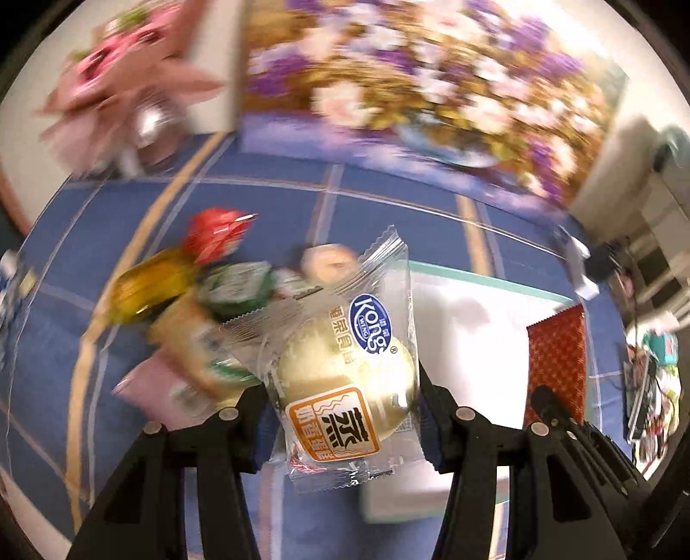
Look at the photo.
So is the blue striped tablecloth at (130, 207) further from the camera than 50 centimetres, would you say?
No.
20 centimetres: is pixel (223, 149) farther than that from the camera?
Yes.
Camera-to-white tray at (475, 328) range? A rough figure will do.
25 centimetres.
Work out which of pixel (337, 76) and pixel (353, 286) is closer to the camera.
Pixel (353, 286).
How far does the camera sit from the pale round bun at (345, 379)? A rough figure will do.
8 centimetres.
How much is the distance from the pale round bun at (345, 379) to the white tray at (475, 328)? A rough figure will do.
22 centimetres.
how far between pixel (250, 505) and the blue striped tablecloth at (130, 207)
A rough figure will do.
40 centimetres.
